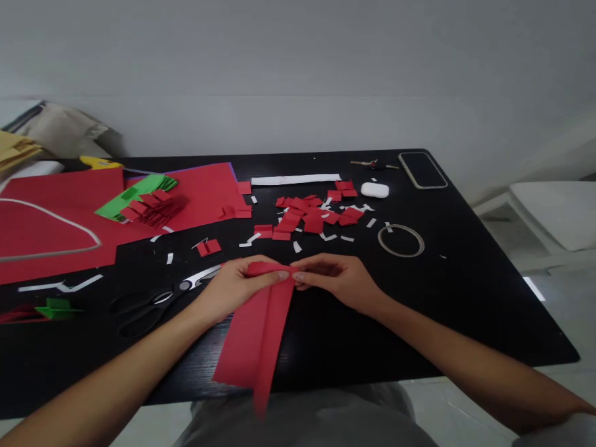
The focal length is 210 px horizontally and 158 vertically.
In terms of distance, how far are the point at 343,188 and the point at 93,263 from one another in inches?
20.21

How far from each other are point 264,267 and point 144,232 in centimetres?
26.9

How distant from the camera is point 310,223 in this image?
1.389 ft

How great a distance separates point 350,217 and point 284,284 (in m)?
0.224

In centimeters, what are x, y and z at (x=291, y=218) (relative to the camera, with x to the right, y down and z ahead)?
(-1.3, -1.2, 42.8)

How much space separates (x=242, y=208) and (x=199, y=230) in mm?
101

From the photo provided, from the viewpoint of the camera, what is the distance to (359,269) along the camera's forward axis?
0.304 meters

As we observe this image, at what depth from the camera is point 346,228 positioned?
427mm

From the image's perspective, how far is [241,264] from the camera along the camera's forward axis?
0.310 meters

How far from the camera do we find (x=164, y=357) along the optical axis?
255mm

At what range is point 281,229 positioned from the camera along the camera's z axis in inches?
16.35

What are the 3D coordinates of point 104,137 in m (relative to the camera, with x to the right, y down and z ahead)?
(-0.593, -0.349, 0.634)

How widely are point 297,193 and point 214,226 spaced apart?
19.5 cm

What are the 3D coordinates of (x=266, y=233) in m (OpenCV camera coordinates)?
(-0.061, 0.025, 0.410)

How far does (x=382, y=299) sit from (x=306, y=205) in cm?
26.2

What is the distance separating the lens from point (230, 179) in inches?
19.18

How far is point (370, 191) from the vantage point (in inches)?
18.47

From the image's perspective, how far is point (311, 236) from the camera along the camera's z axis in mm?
414
